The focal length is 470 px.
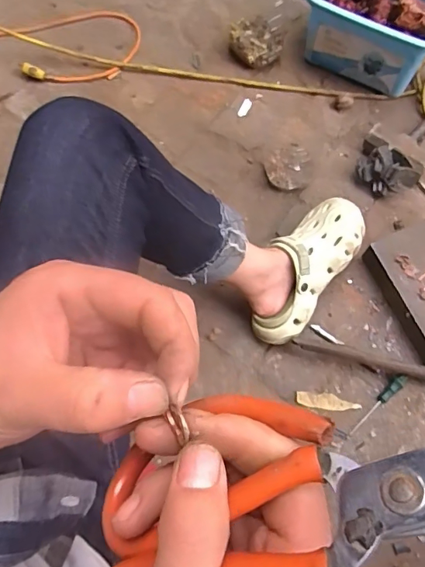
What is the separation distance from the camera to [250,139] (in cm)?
91.0

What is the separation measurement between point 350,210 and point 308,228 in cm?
7.1

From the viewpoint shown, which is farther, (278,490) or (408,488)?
(278,490)

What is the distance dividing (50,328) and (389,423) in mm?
675

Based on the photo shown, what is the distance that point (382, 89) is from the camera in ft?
2.938

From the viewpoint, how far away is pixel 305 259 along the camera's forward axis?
72.5 cm

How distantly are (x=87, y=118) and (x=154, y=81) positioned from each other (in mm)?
577

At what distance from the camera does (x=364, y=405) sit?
0.750 metres

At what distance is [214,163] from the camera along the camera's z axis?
90.3 centimetres

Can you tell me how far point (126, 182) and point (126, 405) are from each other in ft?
1.073

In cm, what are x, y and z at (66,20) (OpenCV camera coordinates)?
(-31.0, -55.8, 101.0)

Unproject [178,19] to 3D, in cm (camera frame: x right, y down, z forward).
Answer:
(-7.1, -56.1, 99.9)

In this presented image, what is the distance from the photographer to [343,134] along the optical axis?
90.5 centimetres

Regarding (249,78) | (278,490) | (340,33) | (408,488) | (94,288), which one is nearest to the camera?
(408,488)

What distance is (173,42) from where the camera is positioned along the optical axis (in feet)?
3.236

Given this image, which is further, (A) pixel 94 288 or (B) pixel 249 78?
(B) pixel 249 78

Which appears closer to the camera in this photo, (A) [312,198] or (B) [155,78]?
(A) [312,198]

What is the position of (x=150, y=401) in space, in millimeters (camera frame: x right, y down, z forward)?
(-22, 42, 169)

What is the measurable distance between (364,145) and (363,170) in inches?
3.37

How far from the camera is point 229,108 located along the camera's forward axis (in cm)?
93.1

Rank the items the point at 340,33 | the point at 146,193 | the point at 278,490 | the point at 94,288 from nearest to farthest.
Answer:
the point at 278,490, the point at 94,288, the point at 146,193, the point at 340,33

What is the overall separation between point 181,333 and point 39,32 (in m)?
1.041

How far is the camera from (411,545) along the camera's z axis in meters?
0.669
